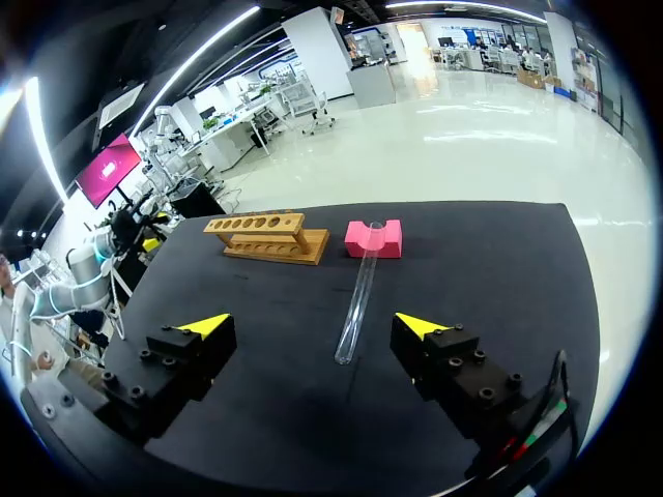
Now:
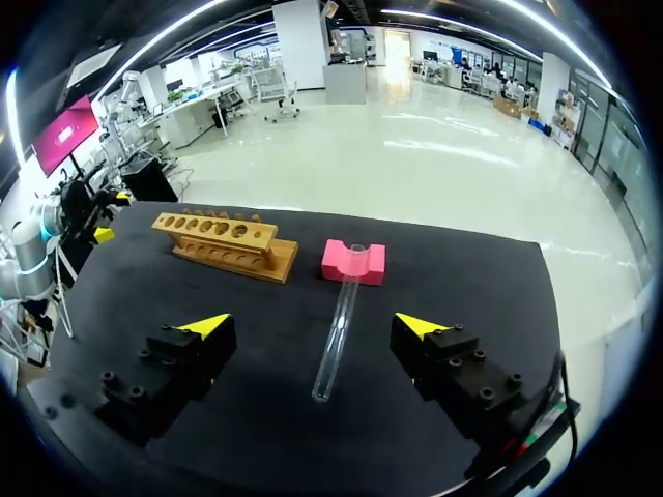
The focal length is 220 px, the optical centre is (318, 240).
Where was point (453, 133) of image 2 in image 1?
[485, 116]
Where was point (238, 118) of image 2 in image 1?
[277, 135]
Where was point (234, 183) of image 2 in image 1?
[282, 197]
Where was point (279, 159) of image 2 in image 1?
[322, 169]
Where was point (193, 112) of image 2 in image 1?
[231, 135]
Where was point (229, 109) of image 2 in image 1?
[266, 128]
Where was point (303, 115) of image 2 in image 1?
[338, 123]
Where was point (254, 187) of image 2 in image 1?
[302, 199]
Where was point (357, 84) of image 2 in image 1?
[383, 84]
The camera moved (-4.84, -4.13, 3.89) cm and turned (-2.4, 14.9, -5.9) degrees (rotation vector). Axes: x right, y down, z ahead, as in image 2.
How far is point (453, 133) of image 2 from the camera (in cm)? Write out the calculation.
Match in image 1: (485, 116)
Lens distortion: too large to triangulate
Estimated depth ≈ 235.6 cm
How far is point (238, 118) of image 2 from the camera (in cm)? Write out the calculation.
Match in image 1: (277, 135)
Lens distortion: too large to triangulate
Estimated depth ≈ 346.3 cm
